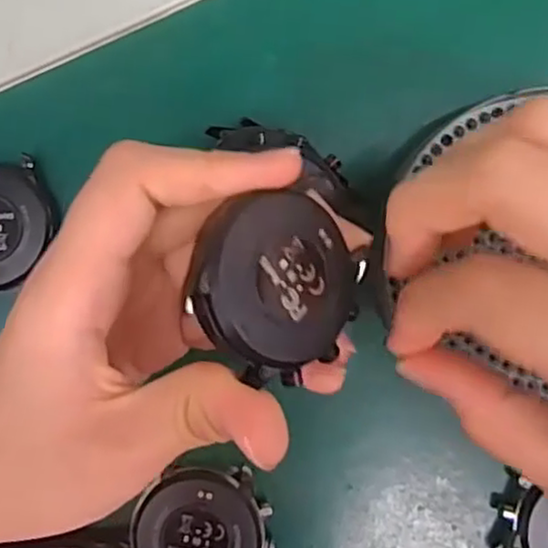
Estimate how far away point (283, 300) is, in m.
0.162
